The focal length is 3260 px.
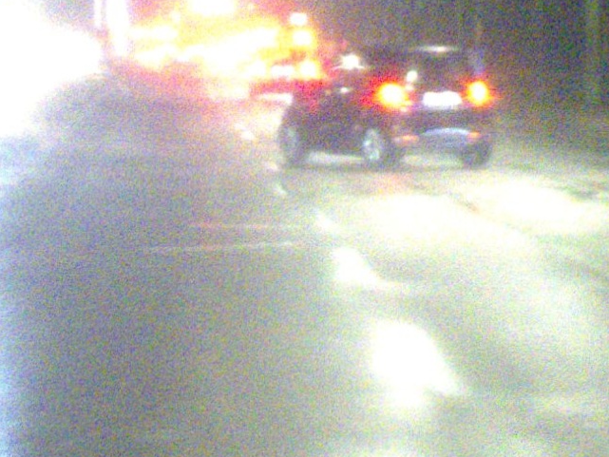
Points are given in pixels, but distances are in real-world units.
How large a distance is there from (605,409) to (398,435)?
1625 millimetres

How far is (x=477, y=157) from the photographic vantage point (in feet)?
129

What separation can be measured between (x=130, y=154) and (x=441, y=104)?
15.7 ft

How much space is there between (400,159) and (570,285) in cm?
1914

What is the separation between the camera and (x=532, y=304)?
18926 millimetres

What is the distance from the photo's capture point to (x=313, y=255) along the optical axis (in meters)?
22.3

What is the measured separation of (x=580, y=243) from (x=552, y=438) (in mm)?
11063

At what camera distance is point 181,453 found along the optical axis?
12.8 metres

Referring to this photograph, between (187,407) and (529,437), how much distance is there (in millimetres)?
1730

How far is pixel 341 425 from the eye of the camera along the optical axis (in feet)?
43.9

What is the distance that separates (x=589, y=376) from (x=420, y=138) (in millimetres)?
24689

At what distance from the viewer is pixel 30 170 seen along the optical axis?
139 feet

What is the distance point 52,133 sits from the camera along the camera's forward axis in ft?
138

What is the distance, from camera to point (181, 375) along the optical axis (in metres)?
15.4

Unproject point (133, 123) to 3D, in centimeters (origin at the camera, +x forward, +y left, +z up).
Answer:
(4225, 222, 135)

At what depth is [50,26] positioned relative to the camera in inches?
1660

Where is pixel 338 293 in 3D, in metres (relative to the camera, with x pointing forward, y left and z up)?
(19.91, -0.21, -0.39)

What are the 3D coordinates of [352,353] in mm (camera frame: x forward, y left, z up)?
(15978, -230, -611)
